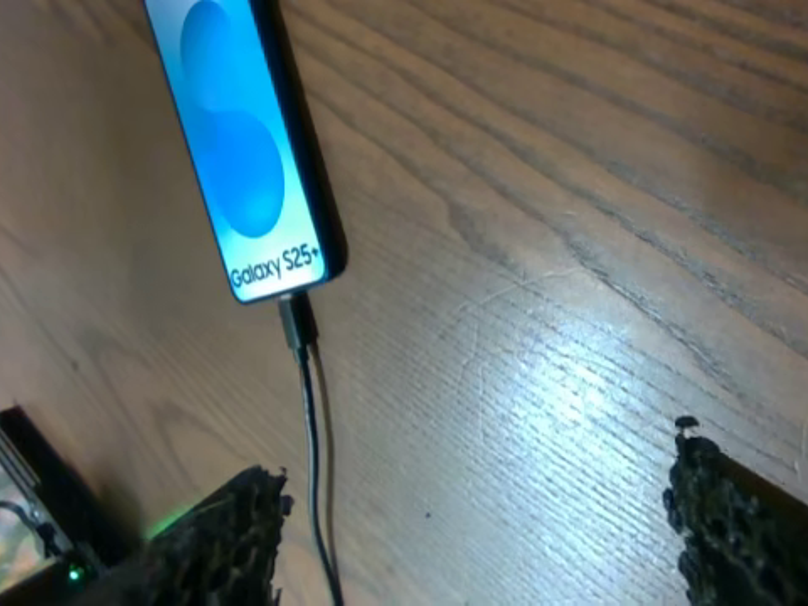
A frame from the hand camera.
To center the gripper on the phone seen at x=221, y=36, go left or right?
Left
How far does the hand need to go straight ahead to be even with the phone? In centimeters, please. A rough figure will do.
18 cm
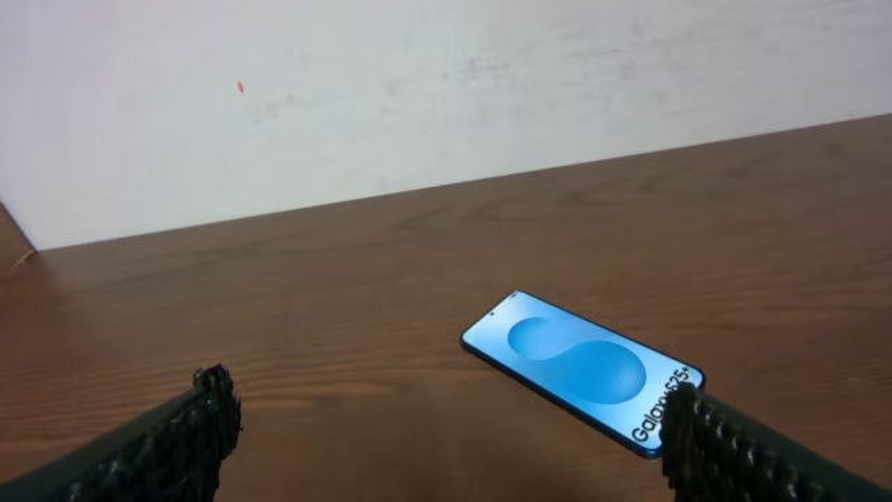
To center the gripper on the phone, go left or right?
Right
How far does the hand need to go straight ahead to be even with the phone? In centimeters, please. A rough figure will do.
16 cm
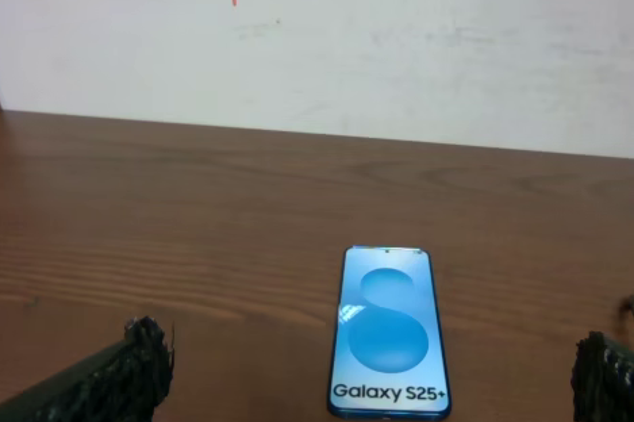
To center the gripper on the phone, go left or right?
Right
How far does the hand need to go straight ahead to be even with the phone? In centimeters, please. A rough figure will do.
14 cm
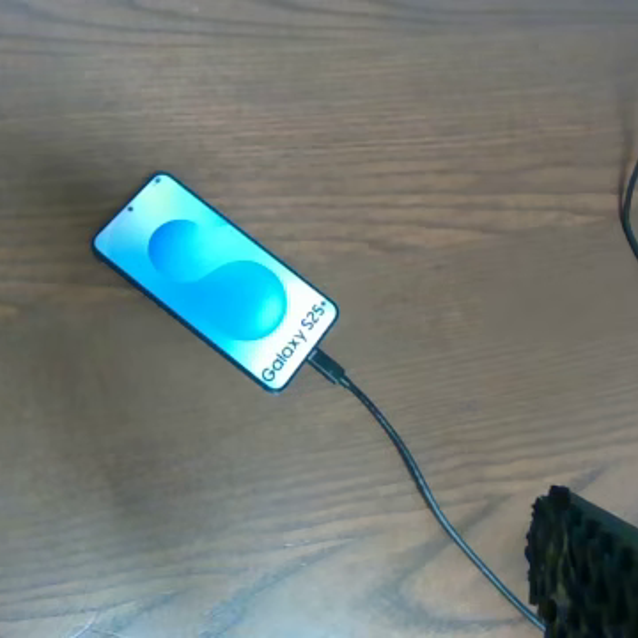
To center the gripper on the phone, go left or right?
Left
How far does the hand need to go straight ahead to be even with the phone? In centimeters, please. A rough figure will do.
28 cm
